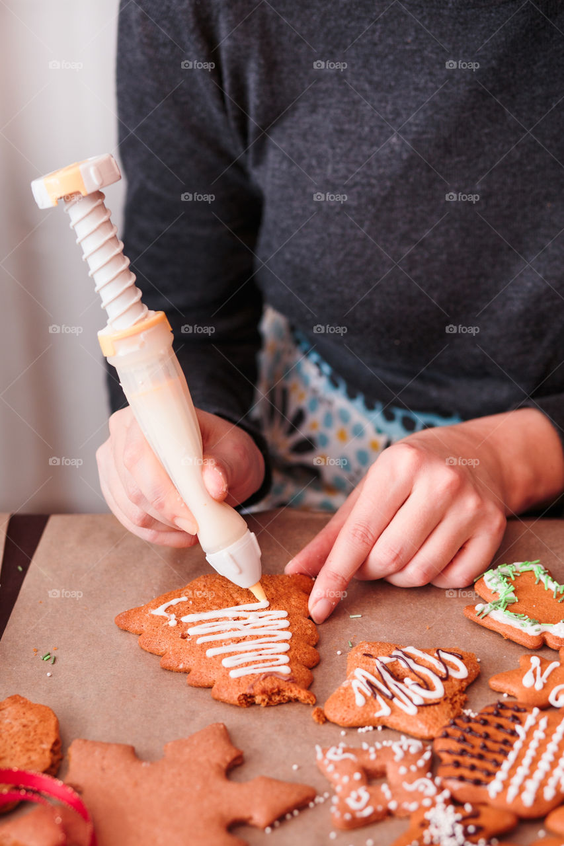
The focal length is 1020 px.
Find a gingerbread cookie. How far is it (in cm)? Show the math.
Location: (234, 638)
Endpoints: (118, 616), (317, 653)
Span in the image = √((317 - 118)² + (653 - 616)²) = 202 px
True span ≈ 8.9 cm
Distance from the camera = focal length · true span / span in the image = 1020 · 8.9 / 202 = 44.9 cm
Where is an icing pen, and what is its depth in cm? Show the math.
Location: (150, 367)
Endpoints: (65, 168), (262, 601)
Span in the image = √((262 - 65)² + (601 - 168)²) = 476 px
True span ≈ 19.5 cm
Distance from the camera = focal length · true span / span in the image = 1020 · 19.5 / 476 = 41.8 cm
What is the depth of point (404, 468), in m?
0.473
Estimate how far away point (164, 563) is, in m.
0.513
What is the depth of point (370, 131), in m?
0.538
